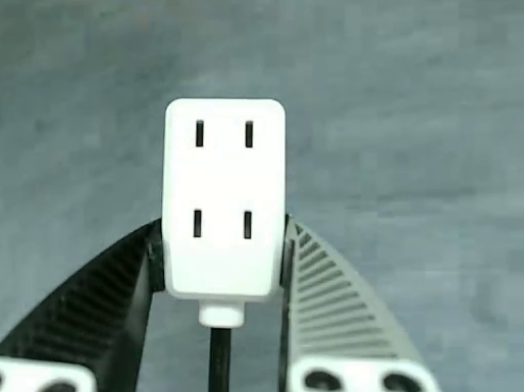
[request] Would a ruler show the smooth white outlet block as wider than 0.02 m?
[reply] Yes
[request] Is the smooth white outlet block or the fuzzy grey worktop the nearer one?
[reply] smooth white outlet block
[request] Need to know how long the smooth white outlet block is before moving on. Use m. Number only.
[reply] 0.052
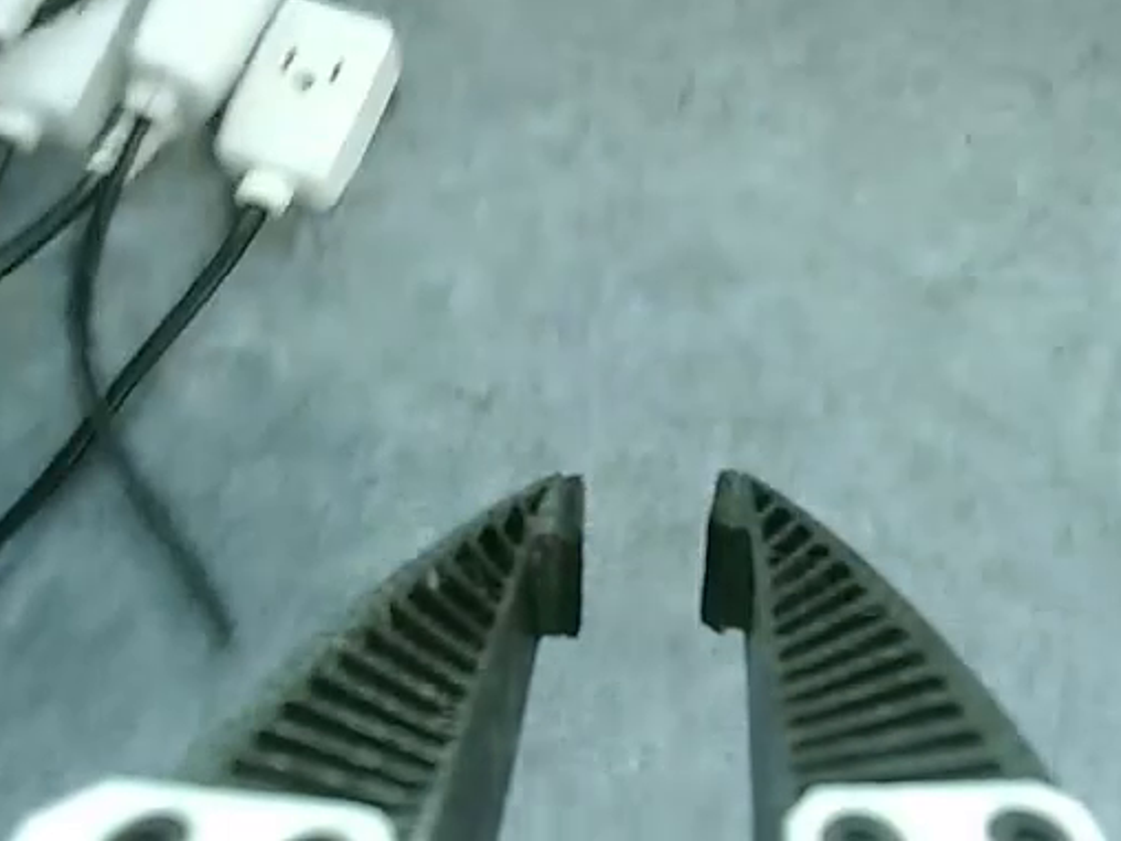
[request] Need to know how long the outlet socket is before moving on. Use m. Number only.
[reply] 0.044
